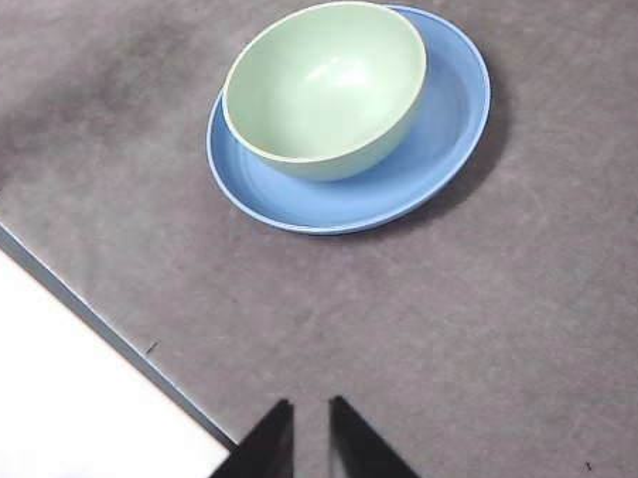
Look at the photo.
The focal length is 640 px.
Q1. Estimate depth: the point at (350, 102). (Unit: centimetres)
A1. 46.6 cm

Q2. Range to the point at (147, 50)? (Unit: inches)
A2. 22.3 in

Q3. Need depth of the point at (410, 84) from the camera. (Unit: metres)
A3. 0.416 m

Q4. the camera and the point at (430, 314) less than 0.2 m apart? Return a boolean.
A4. false

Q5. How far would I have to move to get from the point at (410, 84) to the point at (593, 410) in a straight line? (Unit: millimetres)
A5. 223 mm

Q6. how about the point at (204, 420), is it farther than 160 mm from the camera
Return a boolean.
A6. true

